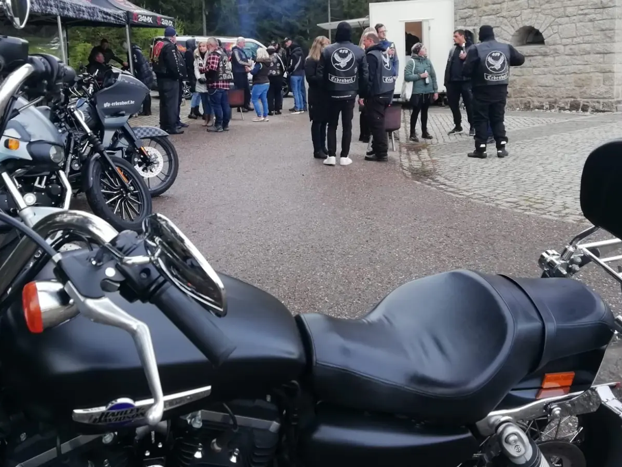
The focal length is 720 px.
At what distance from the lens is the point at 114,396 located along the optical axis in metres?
1.51

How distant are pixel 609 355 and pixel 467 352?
0.45 metres

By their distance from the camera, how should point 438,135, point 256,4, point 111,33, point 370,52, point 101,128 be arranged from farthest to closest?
point 256,4, point 111,33, point 438,135, point 370,52, point 101,128

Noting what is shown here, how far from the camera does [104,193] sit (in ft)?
20.5

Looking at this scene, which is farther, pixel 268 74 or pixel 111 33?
pixel 111 33

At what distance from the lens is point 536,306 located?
202 cm

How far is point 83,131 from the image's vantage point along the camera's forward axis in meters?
6.19

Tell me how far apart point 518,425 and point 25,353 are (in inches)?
51.2

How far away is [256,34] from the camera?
4631 cm

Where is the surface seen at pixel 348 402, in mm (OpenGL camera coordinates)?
(91, -419, -1783)

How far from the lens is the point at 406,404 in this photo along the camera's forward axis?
71.1 inches

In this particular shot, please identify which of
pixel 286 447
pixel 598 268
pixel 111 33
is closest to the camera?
pixel 286 447

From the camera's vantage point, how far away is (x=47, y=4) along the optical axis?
1189cm

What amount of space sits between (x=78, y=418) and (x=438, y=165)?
8671 millimetres

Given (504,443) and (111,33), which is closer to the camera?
(504,443)

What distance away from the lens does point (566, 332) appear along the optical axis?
2002 millimetres

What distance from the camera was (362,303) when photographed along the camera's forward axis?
14.9 ft

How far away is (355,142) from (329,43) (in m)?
2.32

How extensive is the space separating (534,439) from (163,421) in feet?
3.75

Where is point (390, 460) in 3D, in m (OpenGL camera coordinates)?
(0.20, -0.58, -1.85)

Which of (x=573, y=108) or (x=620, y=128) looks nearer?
(x=620, y=128)

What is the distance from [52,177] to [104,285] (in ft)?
15.4

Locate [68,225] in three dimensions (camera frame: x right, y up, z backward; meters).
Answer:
(-0.45, 0.01, -1.31)
